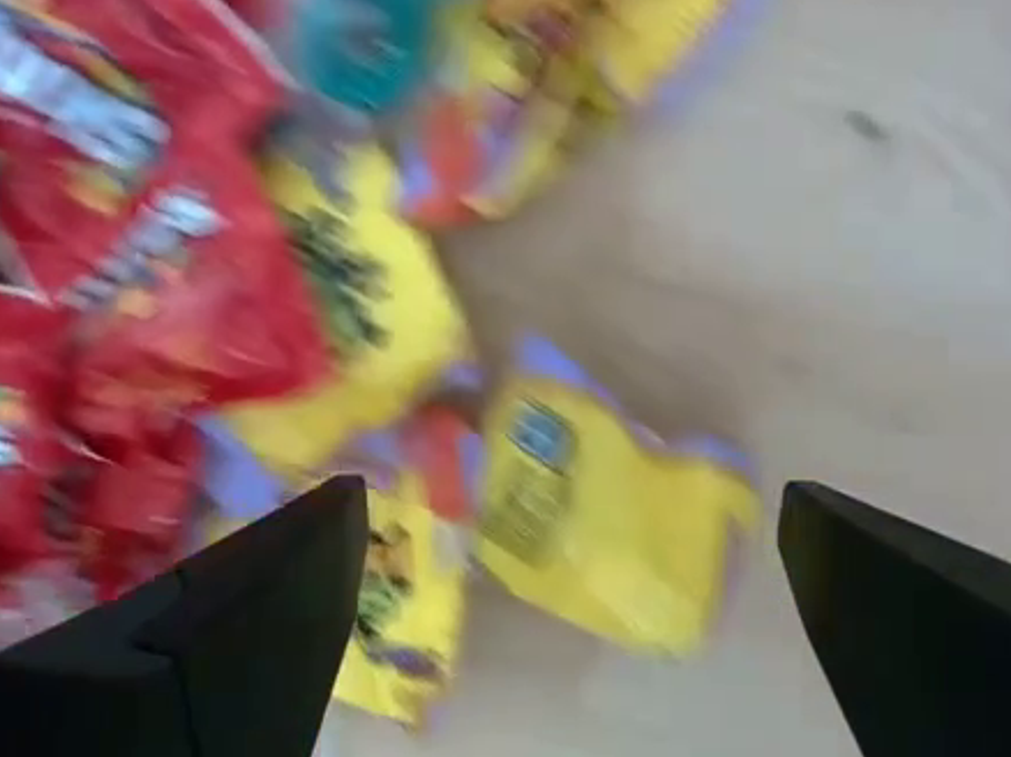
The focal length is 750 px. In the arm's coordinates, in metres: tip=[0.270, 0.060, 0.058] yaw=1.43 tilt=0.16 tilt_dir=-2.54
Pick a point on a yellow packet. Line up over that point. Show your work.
Yellow packet: pixel (603, 520)
Spot straight below the gripper: (586, 413)
Gap right in the picture ≈ 0.004 m
Gap up in the picture ≈ -0.022 m
Picture right, in the arm's axes = (cos(yaw), sin(yaw)) = (cos(1.43), sin(1.43)) = (0.140, 0.990)
Picture up, in the arm's axes = (-sin(yaw), cos(yaw)) = (-0.990, 0.140)
Move = gap right × picture right + gap up × picture up = 0.004 × (0.140, 0.990) + (-0.022) × (-0.990, 0.140) = (0.022, 0.001) m
Target = tip + move = (0.270, 0.060) + (0.022, 0.001) = (0.292, 0.061) m
Length of the move = √(0.022² + 0.001²) = 0.022 m
Lined up before moving (within 0.02 m)? 0.022 ≥ 0.02, so no
